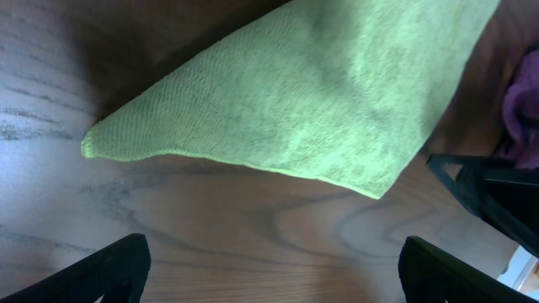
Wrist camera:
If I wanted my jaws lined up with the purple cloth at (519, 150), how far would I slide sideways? right: 33.9 centimeters
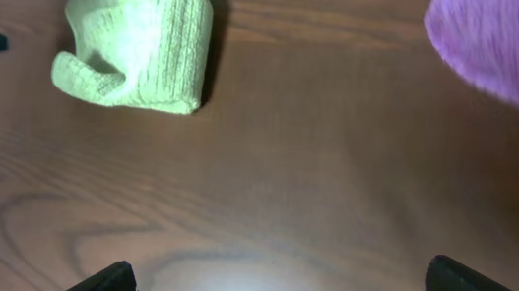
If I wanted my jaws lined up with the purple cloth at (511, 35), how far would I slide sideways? right: 11.7 centimeters
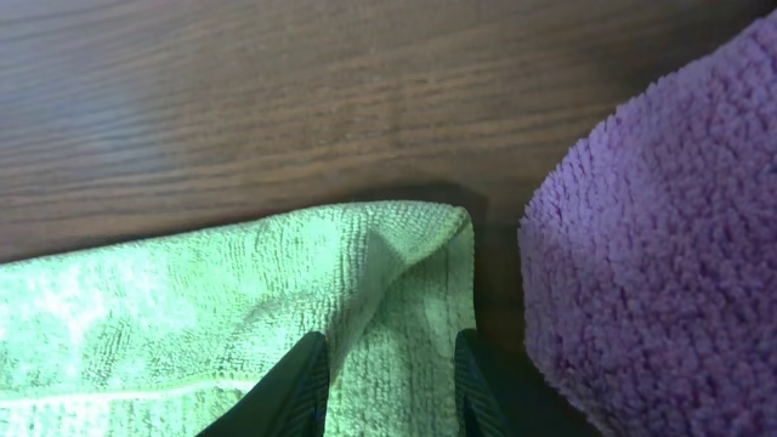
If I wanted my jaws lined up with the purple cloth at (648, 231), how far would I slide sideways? right: 5.3 centimeters
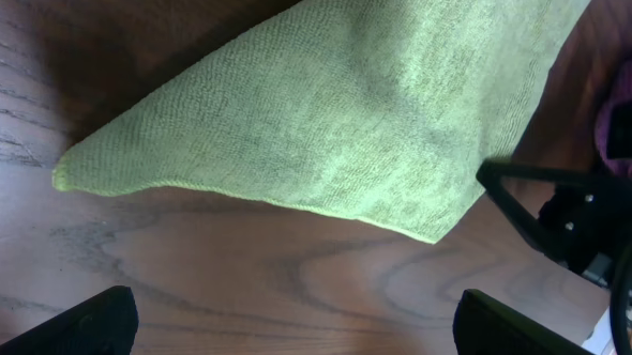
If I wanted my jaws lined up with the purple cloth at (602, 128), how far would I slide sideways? right: 32.1 centimeters
